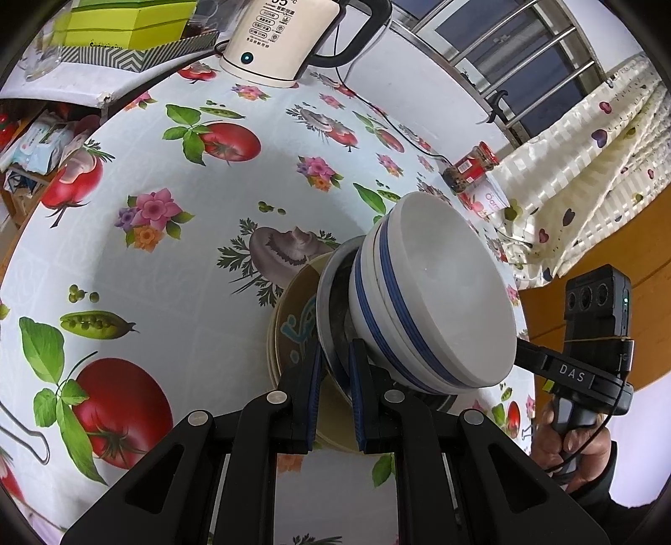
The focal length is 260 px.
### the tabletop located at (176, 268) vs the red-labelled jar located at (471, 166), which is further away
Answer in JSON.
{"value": "red-labelled jar"}

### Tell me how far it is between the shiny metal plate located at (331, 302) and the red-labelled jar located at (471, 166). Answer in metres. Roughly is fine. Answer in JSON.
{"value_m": 0.53}

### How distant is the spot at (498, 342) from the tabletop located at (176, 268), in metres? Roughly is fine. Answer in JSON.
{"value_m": 0.21}

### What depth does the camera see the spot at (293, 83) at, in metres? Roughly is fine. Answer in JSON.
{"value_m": 0.35}

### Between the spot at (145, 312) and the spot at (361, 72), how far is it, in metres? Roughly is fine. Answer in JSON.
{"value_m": 0.72}

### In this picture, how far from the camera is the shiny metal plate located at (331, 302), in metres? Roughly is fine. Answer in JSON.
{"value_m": 0.13}

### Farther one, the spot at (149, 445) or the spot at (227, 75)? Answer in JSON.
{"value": "spot at (227, 75)"}

